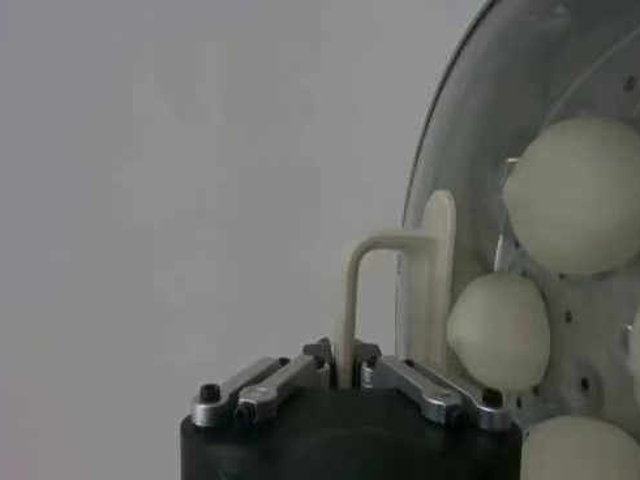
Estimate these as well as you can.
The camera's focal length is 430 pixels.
In camera coordinates, point x=106, y=217 has a depth of 45.3 cm.
Taking depth into account, point x=201, y=313 and point x=162, y=106 are 22.3 cm apart.
The camera depth at point x=209, y=244 is 45.8 cm.
The camera depth at point x=482, y=342 is 26.8 cm.
The distance from the camera to point x=162, y=106 is 45.3 cm.
